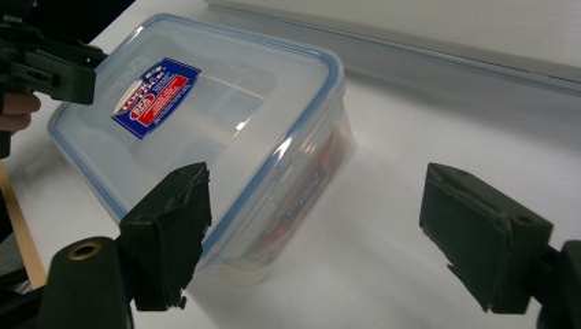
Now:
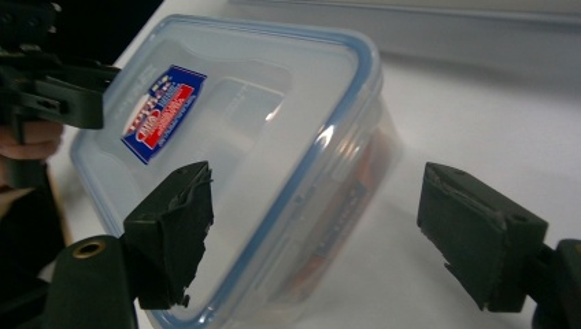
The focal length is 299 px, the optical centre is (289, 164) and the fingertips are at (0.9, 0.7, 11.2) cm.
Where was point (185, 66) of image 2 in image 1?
[179, 60]
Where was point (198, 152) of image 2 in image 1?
[187, 138]
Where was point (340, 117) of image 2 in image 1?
[314, 109]
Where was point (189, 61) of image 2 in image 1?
[182, 56]
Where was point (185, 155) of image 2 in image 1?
[177, 138]
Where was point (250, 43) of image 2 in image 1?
[241, 46]
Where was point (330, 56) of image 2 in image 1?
[307, 66]
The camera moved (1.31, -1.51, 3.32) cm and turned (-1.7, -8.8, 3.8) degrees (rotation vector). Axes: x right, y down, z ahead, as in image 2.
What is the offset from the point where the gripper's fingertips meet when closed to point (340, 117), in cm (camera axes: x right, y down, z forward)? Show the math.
In image 1: (314, 109)
Lens distortion: small
Corrected for the turn = (314, 109) rotated by (1.7, 8.8, -3.8) degrees = (357, 95)
Disparity in y = 95 - 117 = -22 px
Pixels from centre = 95 - 164 = -69 px
Depth = (focal length * move down - pixels from centre * move ahead) / disparity = (299 * (-1.51) - (-69) * 3.32) / (-22) = (-451.49 - (-229.08)) / (-22) = -222.41 / (-22) = 10.1 cm
Right of the camera = (x - centre x) * depth / focal length = (340 - 289) * 10.1 / 299 = 1.7 cm
Down from the camera = (y - centre y) * depth / focal length = (117 - 164) * 10.1 / 299 = -1.6 cm
From the fingertips = (right, down, depth) - fingertips = (1.7, -1.6, 10.1) - (0.9, 0.7, 11.2) = (0.8, -2.3, -1.1) cm
Is that point where the fingertips would close? no
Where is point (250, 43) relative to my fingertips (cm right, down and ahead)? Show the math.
In image 1: (241, 46)
Lens distortion: small
Corrected for the turn = (241, 46) rotated by (1.7, 8.8, -3.8) degrees = (279, 39)
Disparity in x = 279 - 250 = 29 px
Pixels from centre = 279 - 289 = -10 px
Depth = (focal length * move right - pixels from centre * move ahead) / disparity = (299 * 1.31 - (-10) * 3.32) / 29 = (391.69 - (-33.2)) / 29 = 424.89 / 29 = 14.7 cm
Right of the camera = (x - centre x) * depth / focal length = (250 - 289) * 14.7 / 299 = -1.9 cm
Down from the camera = (y - centre y) * depth / focal length = (43 - 164) * 14.7 / 299 = -5.9 cm
From the fingertips = (right, down, depth) - fingertips = (-1.9, -5.9, 14.7) - (0.9, 0.7, 11.2) = (-2.8, -6.6, 3.5) cm
Is that point where the fingertips would close? no
